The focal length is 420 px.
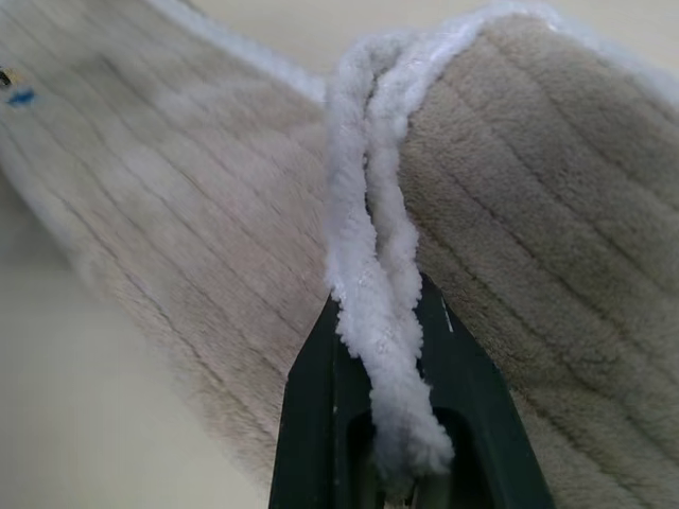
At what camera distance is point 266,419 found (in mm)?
94

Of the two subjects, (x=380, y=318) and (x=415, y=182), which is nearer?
(x=380, y=318)

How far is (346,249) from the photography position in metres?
0.07

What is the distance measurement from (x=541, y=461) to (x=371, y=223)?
5.3 cm

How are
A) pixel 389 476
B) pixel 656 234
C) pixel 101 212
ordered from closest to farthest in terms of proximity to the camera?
pixel 389 476, pixel 656 234, pixel 101 212

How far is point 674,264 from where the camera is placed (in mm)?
80

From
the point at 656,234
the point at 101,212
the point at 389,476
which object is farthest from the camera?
the point at 101,212

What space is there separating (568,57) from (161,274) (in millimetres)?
113

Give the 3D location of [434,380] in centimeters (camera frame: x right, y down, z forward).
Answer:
(1.5, 1.8, 6.0)

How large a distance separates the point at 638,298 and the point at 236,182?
0.328 ft

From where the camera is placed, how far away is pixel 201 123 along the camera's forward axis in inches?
5.34

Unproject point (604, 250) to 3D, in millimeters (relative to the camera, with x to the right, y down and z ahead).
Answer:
(54, -1, 83)

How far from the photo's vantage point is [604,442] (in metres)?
0.07

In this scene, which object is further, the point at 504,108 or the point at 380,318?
the point at 504,108

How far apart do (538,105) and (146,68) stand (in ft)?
0.46

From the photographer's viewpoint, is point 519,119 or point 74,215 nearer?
point 519,119

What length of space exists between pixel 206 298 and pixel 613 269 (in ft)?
0.30

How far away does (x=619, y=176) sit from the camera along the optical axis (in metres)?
0.09

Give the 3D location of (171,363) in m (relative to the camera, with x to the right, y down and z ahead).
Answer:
(-0.042, 0.028, 0.108)

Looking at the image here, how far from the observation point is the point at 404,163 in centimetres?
9.4

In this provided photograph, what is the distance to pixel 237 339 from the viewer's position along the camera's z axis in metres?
0.10

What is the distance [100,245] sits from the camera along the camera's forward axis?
12.4 cm

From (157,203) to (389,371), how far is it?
0.305ft
